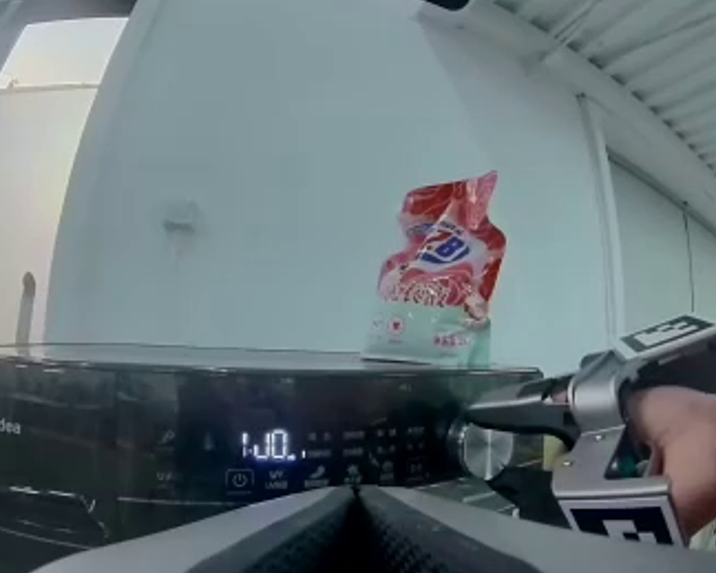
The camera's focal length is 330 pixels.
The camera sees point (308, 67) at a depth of 1.165 meters.
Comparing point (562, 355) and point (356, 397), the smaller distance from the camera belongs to point (356, 397).
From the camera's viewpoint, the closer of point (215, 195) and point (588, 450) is point (588, 450).
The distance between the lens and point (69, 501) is 0.157 meters.
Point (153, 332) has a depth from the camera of 0.872 meters.
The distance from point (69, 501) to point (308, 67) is 1.407 meters.
